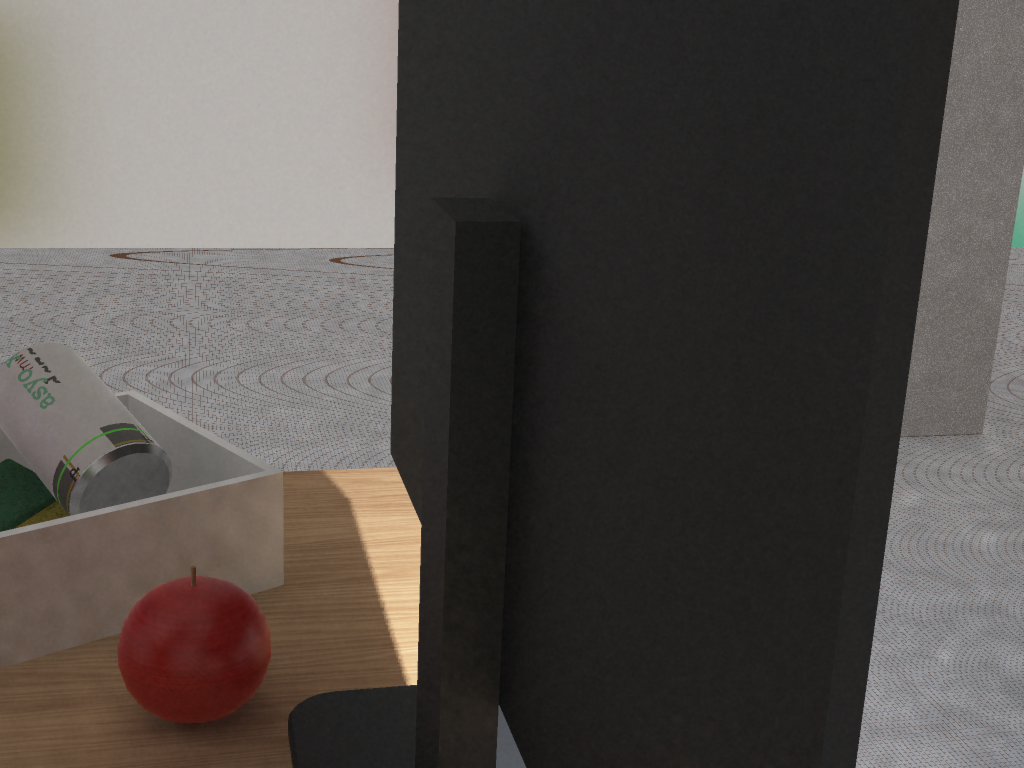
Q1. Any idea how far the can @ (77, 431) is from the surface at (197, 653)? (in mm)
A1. 202 mm

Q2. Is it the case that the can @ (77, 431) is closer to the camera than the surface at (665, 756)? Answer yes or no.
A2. no

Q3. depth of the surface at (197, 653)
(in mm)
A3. 642 mm

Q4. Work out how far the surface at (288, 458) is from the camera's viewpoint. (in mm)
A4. 2977 mm

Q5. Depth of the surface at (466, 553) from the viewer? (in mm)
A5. 536 mm

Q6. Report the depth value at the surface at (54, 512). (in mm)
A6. 826 mm

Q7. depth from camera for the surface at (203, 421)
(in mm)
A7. 3193 mm

